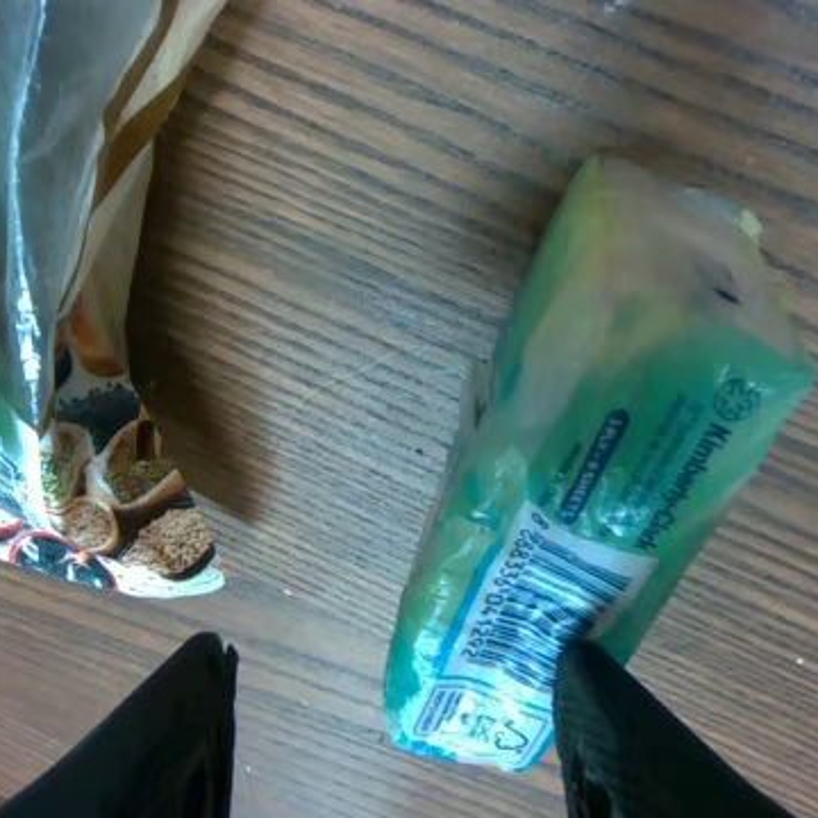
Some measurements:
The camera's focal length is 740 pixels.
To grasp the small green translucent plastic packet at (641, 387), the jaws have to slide right.
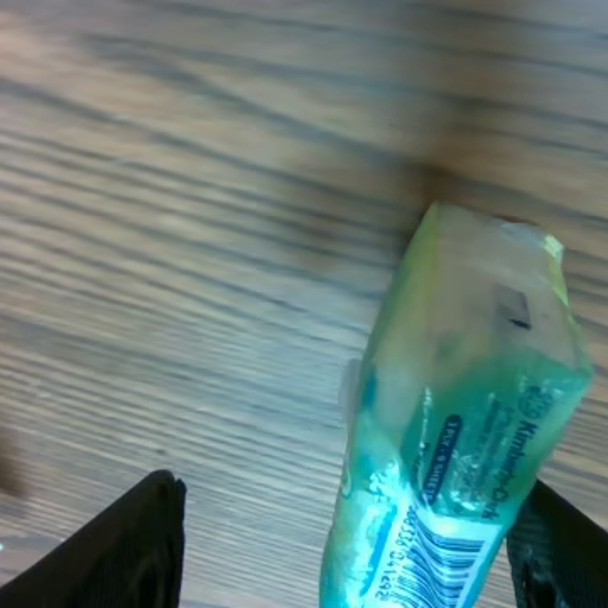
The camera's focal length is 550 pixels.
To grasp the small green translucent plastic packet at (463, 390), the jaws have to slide right.
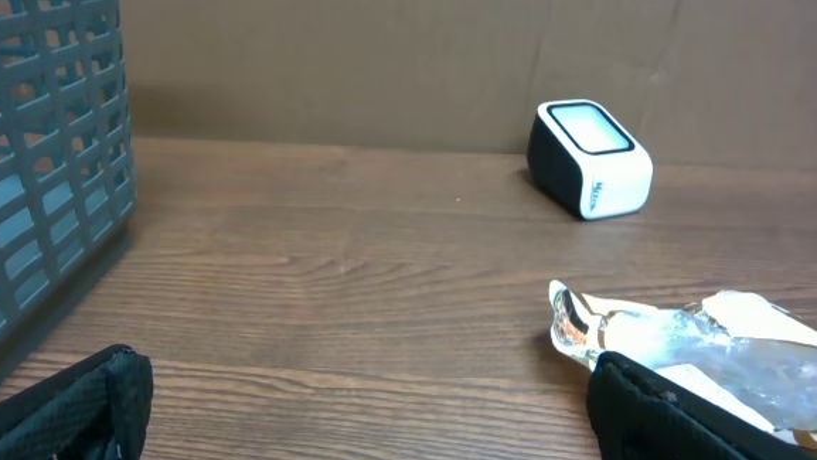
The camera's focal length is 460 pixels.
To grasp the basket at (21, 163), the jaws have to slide left.
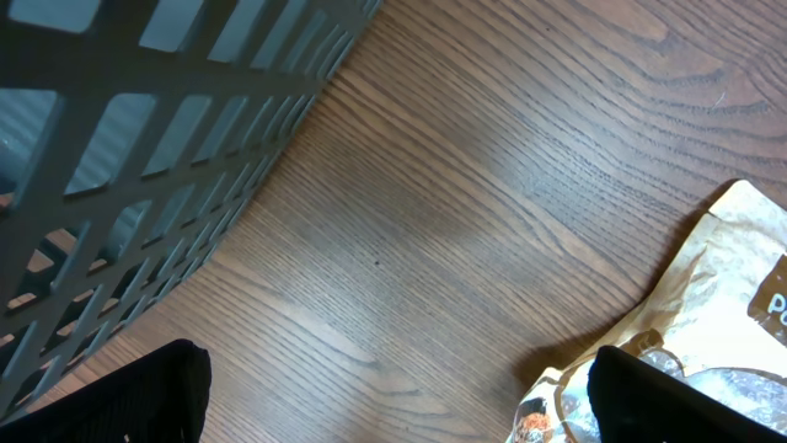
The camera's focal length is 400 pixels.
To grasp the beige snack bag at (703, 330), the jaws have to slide right.
